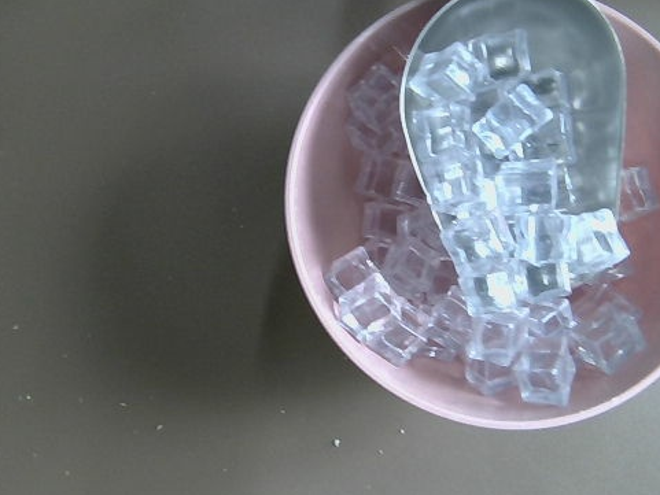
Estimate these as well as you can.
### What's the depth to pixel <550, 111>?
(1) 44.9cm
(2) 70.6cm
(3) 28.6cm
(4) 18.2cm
(3) 28.6cm

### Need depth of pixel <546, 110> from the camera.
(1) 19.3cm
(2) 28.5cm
(2) 28.5cm

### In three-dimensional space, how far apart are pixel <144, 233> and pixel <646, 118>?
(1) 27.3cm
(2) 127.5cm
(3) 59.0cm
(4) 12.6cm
(1) 27.3cm

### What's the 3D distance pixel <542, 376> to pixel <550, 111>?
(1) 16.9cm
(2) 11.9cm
(2) 11.9cm

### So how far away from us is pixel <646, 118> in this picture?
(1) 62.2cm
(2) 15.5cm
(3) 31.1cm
(3) 31.1cm

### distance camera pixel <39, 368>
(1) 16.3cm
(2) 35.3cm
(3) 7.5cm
(2) 35.3cm

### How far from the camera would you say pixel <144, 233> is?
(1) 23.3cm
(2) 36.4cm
(2) 36.4cm

